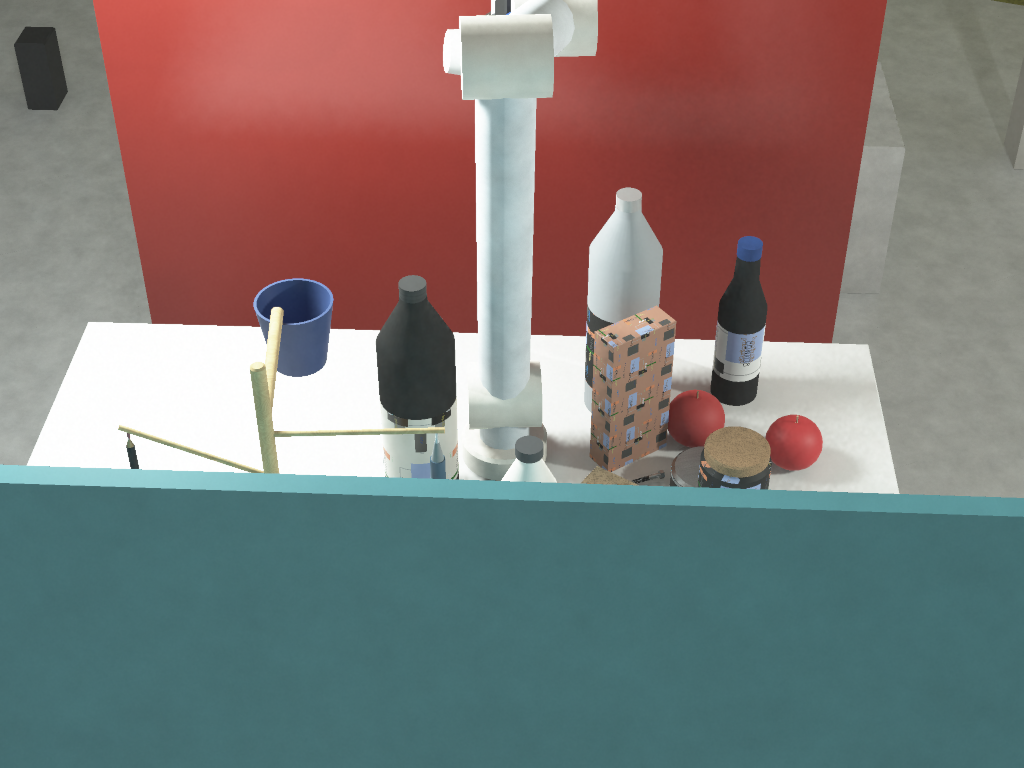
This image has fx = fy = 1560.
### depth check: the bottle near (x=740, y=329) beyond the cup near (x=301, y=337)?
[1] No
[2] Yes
[2]

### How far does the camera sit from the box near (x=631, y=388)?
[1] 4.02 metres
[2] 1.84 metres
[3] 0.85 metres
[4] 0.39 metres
[2]

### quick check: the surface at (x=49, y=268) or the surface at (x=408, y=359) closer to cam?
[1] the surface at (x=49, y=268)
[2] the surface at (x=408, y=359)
[2]

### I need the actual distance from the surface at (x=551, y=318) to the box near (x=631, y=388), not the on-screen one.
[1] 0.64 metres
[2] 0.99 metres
[1]

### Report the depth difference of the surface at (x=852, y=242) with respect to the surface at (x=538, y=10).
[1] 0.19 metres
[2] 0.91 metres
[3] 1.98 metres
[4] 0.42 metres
[3]

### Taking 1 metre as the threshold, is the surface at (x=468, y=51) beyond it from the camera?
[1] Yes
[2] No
[1]

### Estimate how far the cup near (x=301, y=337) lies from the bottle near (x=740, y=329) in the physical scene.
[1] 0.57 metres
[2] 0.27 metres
[1]

